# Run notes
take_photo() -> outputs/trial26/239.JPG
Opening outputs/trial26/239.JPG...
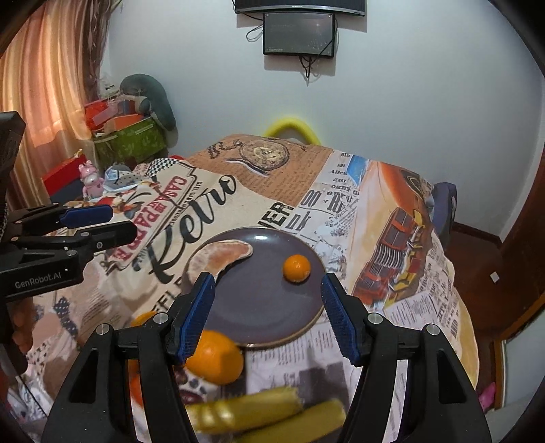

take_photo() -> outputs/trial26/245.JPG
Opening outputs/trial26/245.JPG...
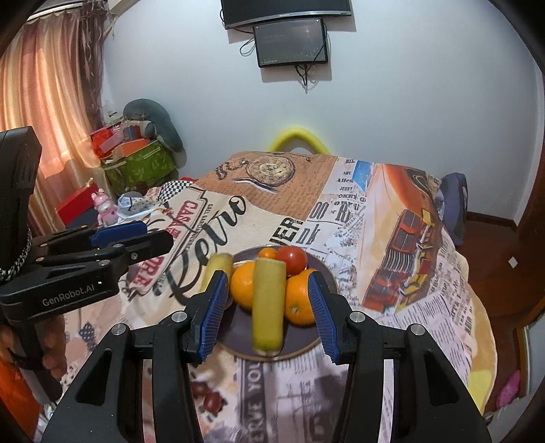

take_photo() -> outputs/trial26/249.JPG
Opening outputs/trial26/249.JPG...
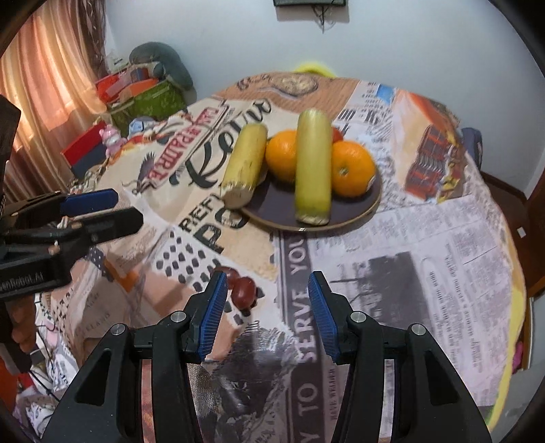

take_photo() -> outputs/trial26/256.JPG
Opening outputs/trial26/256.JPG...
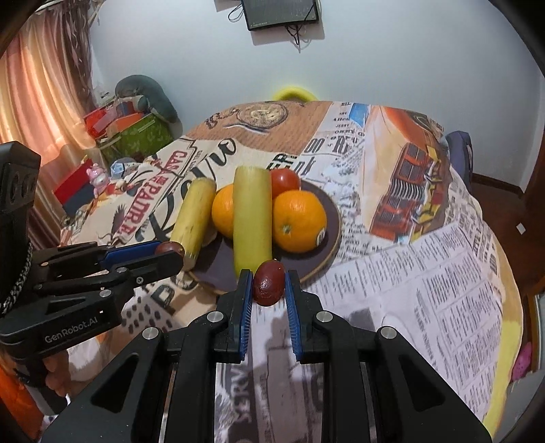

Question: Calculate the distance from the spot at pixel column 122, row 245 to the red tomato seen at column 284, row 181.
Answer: 0.27 m

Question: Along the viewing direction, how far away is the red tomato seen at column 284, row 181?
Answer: 0.25 m

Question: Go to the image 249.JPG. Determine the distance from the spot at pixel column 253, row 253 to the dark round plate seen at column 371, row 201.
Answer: 0.14 m

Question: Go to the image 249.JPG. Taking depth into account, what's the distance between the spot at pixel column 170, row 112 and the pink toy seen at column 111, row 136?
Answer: 0.75 m

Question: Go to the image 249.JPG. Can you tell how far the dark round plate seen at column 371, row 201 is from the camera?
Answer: 0.21 m

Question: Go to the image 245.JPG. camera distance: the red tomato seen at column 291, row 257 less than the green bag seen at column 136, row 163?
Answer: yes

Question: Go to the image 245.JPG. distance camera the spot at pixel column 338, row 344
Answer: 0.07 m

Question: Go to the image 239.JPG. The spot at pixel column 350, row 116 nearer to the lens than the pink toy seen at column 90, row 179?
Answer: no

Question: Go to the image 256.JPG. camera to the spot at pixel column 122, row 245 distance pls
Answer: 0.28 m

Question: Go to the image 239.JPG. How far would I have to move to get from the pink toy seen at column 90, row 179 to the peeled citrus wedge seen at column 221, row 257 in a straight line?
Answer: 0.84 m

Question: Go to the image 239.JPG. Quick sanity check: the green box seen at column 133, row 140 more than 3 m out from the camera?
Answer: no

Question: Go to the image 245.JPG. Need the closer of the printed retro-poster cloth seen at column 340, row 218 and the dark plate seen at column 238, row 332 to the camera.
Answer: the dark plate

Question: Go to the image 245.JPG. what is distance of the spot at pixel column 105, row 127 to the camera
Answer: 1.28 m

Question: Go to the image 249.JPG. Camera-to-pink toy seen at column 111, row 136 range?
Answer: 0.68 m

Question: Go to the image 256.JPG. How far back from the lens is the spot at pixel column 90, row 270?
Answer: 0.12 m

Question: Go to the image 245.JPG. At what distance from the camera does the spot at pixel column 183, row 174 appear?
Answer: 1.67 m

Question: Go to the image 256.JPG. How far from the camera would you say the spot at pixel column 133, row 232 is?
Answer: 0.30 m

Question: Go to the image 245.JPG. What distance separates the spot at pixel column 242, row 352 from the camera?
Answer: 0.22 m

